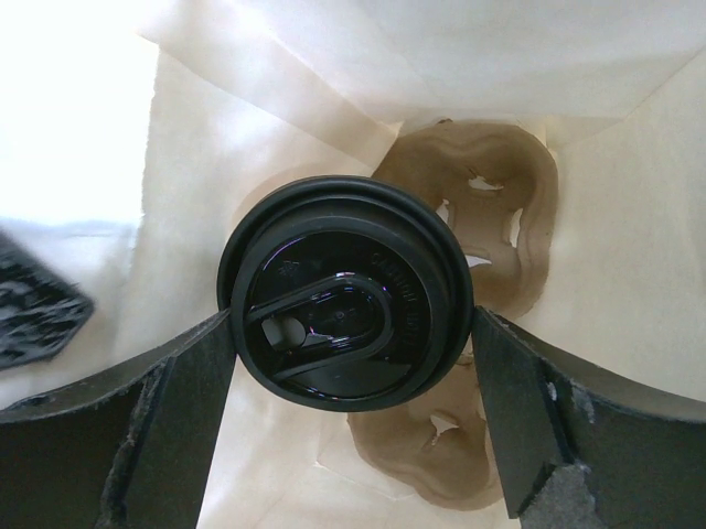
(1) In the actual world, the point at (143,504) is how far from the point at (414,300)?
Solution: 3.5 in.
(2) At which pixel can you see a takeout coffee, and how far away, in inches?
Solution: (332,266), 5.5 in
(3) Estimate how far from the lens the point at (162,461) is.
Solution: 3.6 in.
